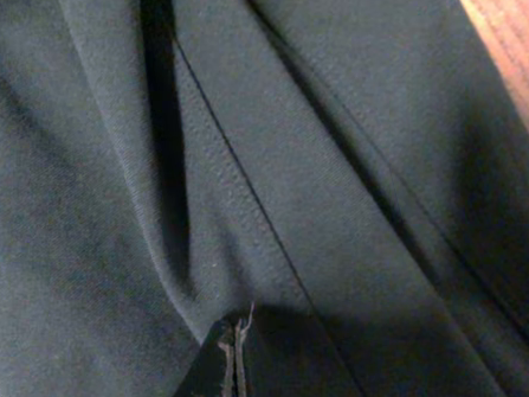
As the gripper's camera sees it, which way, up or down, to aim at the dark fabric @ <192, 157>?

Up.

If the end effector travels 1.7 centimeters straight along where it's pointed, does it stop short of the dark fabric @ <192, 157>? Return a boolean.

True

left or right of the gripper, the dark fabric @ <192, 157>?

Left.

